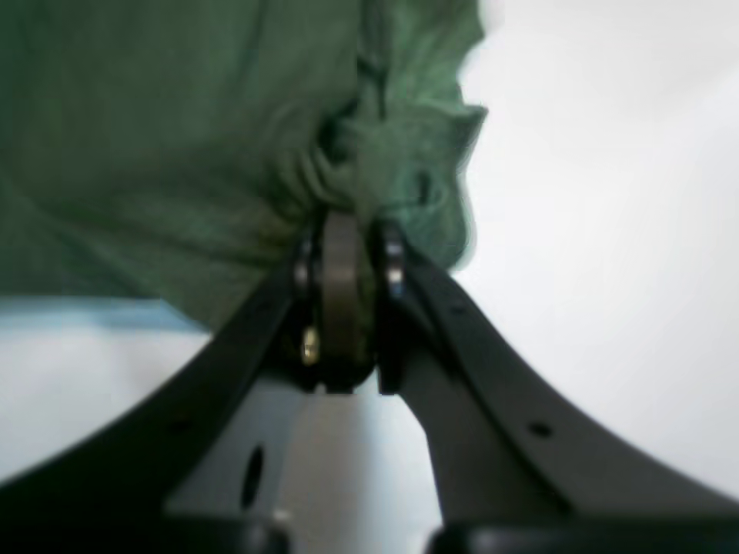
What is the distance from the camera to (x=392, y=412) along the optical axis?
22.5 cm

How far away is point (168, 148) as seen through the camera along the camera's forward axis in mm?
151

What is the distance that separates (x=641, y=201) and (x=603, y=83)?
0.241ft

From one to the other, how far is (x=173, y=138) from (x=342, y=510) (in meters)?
0.195

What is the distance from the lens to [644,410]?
23.9 cm

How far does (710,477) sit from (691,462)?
0.047 feet

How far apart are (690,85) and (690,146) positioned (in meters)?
0.038

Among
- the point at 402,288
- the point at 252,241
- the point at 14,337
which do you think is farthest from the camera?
the point at 14,337

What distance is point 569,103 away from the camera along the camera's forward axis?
249 mm

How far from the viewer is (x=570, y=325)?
9.38 inches

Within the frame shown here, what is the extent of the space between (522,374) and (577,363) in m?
0.195

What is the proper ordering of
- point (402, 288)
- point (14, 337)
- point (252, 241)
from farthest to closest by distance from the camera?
point (14, 337) > point (252, 241) > point (402, 288)

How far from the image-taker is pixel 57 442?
21.2cm

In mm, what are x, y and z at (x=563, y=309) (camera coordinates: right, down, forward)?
(108, 18, 238)

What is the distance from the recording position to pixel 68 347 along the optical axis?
0.706 feet

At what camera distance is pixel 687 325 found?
0.800ft

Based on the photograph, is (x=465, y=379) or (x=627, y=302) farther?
(x=627, y=302)

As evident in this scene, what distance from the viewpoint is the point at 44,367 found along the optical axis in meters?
0.214

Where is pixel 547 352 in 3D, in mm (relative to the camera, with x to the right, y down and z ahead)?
(98, 42, 236)

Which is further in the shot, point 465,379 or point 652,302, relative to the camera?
point 652,302

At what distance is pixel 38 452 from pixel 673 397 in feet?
1.127

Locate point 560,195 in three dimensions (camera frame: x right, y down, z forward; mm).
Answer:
(109, -46, 243)

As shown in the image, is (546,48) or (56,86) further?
(546,48)
